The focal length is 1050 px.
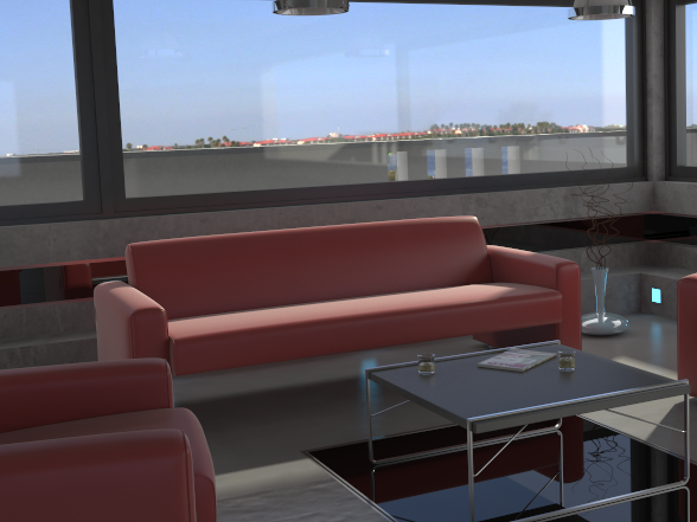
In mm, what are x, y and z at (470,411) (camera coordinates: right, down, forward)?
(457, 565, 3938)

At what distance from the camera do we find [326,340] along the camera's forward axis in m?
5.41

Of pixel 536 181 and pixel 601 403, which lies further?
pixel 536 181

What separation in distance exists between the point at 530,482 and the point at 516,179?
3817 millimetres

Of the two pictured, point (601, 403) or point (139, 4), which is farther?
point (139, 4)

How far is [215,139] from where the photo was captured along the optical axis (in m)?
6.97

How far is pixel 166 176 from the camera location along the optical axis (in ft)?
22.6

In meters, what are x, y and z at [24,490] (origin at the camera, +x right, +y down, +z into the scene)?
(-0.84, 0.60, 2.84)

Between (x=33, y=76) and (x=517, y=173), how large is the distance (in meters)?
3.49

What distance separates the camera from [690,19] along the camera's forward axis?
7.89 meters

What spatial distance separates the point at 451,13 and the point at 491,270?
2.04 m

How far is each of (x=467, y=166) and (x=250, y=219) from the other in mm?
1742

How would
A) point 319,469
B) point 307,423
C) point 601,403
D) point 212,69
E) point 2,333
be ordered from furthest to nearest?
point 212,69
point 2,333
point 307,423
point 319,469
point 601,403

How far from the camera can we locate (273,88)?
7.08 meters

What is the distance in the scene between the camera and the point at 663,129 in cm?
818

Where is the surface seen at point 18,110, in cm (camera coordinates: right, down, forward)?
(-198, -91, 650)

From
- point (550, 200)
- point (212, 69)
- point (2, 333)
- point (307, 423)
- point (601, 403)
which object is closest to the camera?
point (601, 403)

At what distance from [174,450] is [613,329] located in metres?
4.65

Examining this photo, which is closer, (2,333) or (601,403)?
(601,403)

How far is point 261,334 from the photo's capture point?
528cm

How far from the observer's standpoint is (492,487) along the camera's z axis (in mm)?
4334

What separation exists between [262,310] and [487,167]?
266 cm

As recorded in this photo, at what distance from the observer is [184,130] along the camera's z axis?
6.88 metres
